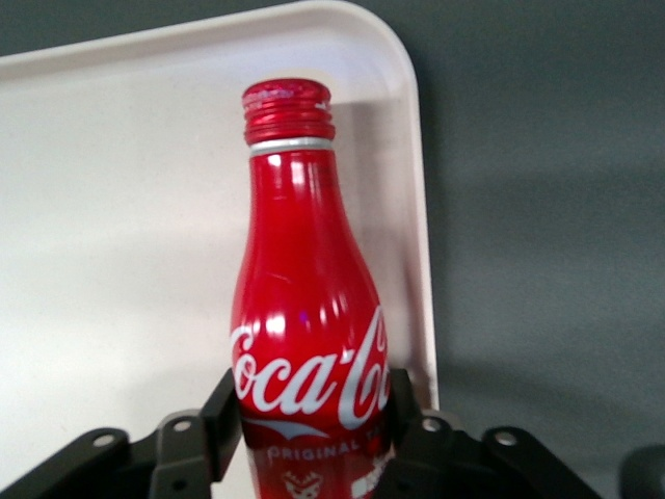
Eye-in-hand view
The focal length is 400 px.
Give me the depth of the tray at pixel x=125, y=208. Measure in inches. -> 6.7 in
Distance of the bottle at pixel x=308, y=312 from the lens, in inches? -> 4.2 in
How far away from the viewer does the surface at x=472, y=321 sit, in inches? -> 6.1 in
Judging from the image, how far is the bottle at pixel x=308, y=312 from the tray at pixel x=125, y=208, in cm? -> 11.0 cm
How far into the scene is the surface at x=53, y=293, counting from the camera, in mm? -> 182 mm
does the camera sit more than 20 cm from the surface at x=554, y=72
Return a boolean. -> false
